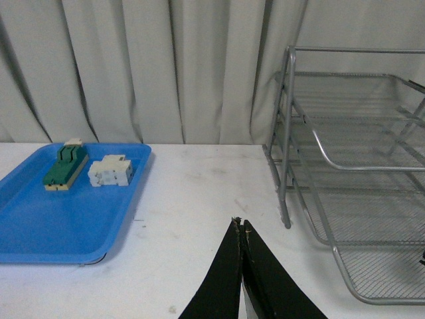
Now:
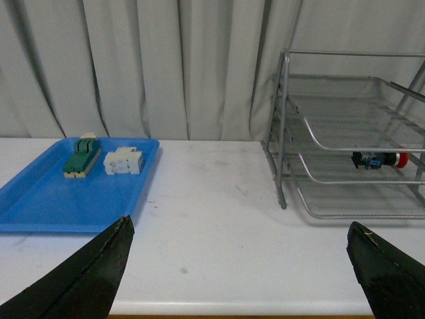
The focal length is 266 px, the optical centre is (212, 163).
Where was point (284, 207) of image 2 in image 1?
[288, 226]
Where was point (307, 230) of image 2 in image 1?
[315, 256]
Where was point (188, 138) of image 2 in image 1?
[184, 142]
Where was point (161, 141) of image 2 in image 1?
[153, 146]
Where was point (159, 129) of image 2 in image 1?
[151, 133]
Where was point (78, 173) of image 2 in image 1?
[60, 185]
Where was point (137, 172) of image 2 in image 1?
[126, 183]
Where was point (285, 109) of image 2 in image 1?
[290, 116]
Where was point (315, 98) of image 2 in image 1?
[322, 98]
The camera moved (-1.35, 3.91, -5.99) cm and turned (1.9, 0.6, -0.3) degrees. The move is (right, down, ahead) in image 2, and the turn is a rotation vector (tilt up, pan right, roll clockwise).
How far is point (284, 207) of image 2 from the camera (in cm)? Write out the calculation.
Match in image 1: (288, 226)
Lens distortion: small
Without the rotation = (288, 226) rotated by (-1.9, -0.6, 0.3) degrees = (285, 236)
Shift in y = 236 - 207 = 29 px
Pixels from centre = 236 - 163 = 73 px
Depth = (focal length × move down - pixels from centre × move ahead) / shift = (266 × 3.91 - 73 × (-5.99)) / 29 = (1040.06 - (-437.27)) / 29 = 1477.33 / 29 = 50.9 cm
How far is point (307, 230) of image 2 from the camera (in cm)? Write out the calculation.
Match in image 1: (315, 256)
Lens distortion: small
Without the rotation = (315, 256) rotated by (-1.9, -0.6, 0.3) degrees = (313, 266)
Shift in y = 266 - 230 = 36 px
Pixels from centre = 266 - 163 = 103 px
Depth = (focal length × move down - pixels from centre × move ahead) / shift = (266 × 3.91 - 103 × (-5.99)) / 36 = (1040.06 - (-616.97)) / 36 = 1657.03 / 36 = 46.0 cm
